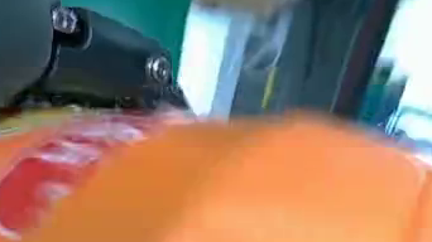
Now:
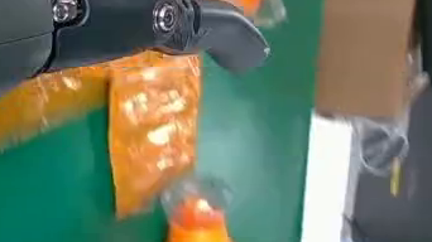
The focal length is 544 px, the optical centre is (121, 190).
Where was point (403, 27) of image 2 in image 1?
out of view
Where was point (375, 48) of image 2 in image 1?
out of view
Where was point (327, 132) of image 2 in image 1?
[205, 27]
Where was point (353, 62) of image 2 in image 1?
out of view
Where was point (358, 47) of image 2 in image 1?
out of view
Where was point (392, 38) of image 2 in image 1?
out of view
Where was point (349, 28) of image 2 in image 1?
out of view
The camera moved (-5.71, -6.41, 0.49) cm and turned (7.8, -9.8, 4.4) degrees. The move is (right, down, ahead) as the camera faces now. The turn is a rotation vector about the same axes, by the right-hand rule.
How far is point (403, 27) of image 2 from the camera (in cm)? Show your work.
In image 1: out of view, so can't triangulate
Depth ≈ 66.1 cm
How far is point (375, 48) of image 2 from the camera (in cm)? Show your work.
In image 1: out of view, so can't triangulate
Depth ≈ 69.1 cm
